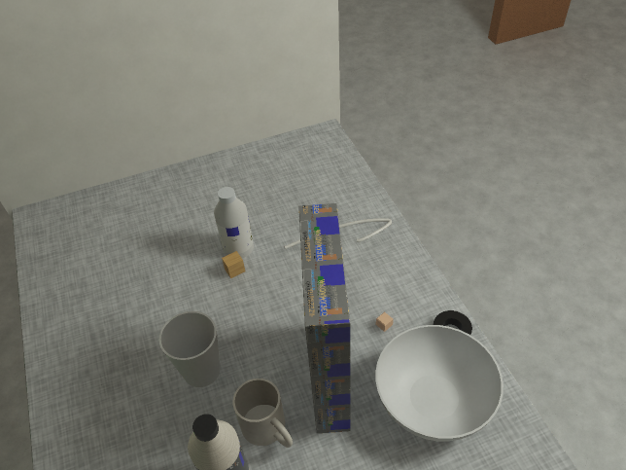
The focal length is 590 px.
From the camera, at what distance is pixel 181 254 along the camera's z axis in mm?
1145

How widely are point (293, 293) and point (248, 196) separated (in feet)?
0.903

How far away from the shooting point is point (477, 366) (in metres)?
0.918

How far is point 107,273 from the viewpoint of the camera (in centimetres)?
112.2

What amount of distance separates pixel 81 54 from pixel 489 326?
1.365 metres

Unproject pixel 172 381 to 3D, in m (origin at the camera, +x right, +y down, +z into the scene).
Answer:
(-0.230, 0.240, 0.961)

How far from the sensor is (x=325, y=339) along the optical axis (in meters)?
0.691

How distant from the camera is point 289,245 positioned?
1139mm

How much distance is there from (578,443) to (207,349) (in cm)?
118.6

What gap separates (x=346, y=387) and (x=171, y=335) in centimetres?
30.3

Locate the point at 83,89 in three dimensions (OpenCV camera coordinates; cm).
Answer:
(-43.3, -27.4, 113.1)

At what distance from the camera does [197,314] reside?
0.919 meters

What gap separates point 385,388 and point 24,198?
2.794 feet

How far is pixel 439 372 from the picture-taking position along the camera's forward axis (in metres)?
0.942

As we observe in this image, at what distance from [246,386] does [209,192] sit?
0.517 m

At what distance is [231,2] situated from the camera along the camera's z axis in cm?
112.3

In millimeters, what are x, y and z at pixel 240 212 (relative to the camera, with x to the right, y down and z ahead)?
(-129, -40, 1059)

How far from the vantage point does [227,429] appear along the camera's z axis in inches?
29.61
